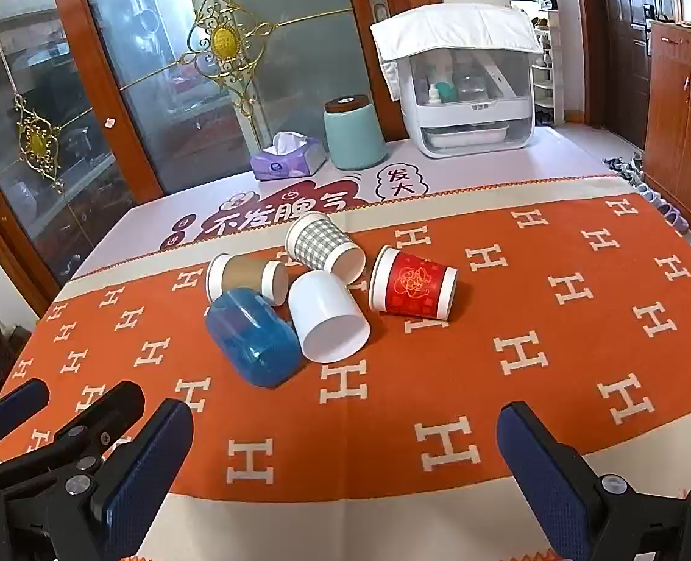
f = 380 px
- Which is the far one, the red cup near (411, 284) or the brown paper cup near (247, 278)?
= brown paper cup
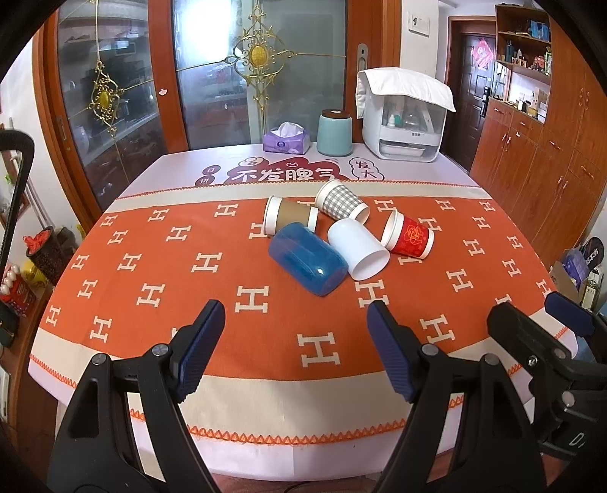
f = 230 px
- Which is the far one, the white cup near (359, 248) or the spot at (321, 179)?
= spot at (321, 179)
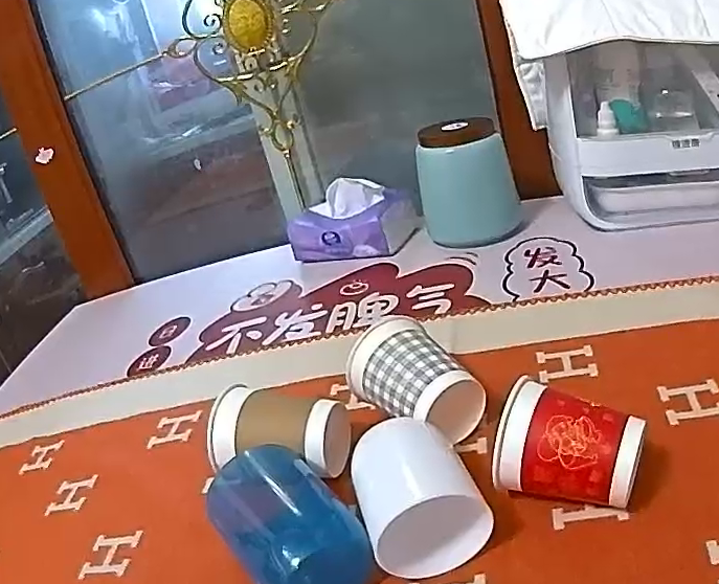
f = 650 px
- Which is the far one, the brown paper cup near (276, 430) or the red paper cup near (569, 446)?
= brown paper cup
